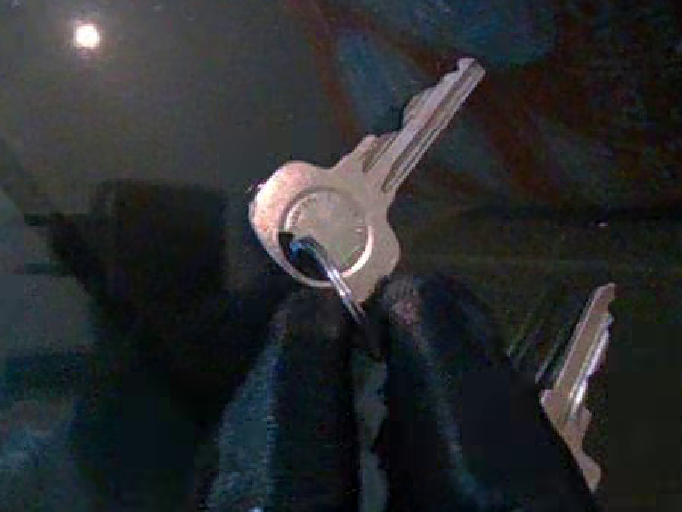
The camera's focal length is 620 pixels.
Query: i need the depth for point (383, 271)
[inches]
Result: 4.0
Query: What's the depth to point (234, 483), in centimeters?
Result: 6.1
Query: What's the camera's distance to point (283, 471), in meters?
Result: 0.061
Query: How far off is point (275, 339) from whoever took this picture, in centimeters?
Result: 7.8
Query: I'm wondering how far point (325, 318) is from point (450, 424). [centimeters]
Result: 2.8
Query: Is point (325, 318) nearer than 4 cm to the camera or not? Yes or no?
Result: no
